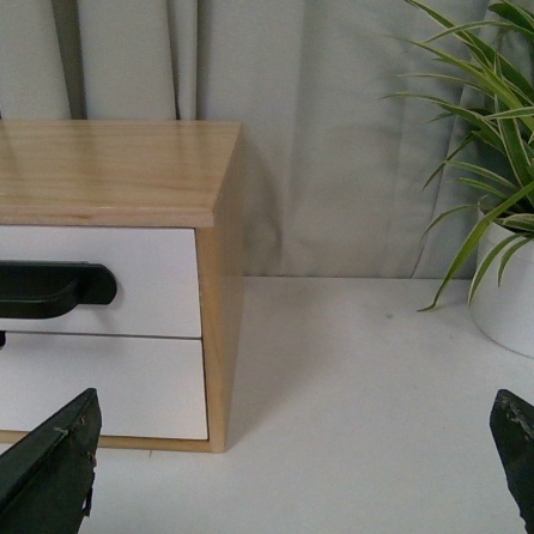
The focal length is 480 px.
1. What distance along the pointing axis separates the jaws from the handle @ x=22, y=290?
Around 17.1 cm
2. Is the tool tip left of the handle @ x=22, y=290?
No
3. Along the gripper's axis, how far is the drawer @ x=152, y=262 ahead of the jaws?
Around 18.7 cm
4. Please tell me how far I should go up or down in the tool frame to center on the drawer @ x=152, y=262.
6.1 cm down
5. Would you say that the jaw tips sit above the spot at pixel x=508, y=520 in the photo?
Yes
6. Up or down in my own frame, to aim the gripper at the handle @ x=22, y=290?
Down
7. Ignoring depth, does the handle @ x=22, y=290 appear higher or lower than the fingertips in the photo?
Higher
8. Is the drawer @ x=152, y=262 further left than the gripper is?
Yes
